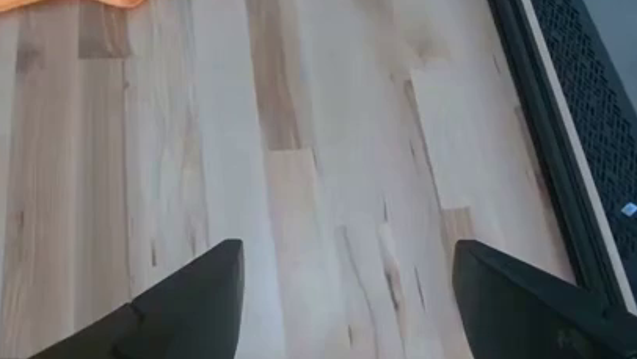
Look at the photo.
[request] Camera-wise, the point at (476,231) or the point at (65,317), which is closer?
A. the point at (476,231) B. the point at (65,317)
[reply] B. the point at (65,317)
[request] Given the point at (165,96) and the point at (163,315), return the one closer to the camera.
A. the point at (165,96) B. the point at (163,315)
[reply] B. the point at (163,315)
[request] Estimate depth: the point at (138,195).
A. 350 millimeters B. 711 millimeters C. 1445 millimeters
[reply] A. 350 millimeters
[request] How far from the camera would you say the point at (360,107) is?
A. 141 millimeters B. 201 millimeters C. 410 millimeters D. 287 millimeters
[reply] C. 410 millimeters
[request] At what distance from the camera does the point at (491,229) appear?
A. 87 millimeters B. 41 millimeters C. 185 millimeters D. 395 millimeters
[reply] D. 395 millimeters
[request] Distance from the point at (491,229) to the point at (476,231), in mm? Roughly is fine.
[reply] 13 millimeters
